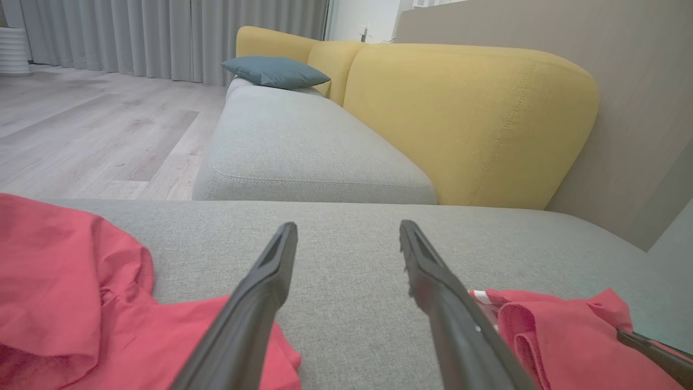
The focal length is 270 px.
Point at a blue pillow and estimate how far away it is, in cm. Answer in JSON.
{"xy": [278, 72], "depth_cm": 144.9}
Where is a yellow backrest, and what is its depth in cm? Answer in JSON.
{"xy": [484, 110], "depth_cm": 60.2}
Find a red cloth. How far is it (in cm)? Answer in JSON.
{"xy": [92, 337], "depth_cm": 14.4}
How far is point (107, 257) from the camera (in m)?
0.191
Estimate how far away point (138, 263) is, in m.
0.201
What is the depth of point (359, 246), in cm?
30.1
